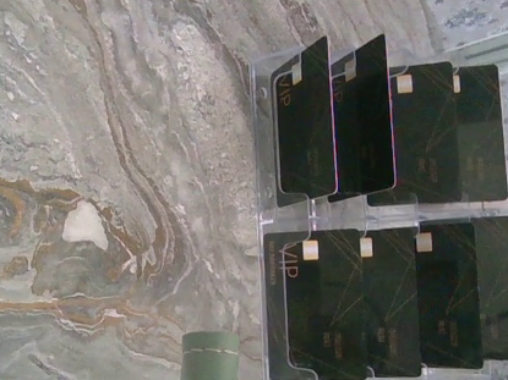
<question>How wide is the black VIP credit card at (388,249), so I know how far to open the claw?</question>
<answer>1.2 inches.</answer>
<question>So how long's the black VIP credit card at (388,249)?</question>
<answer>3.3 inches.</answer>
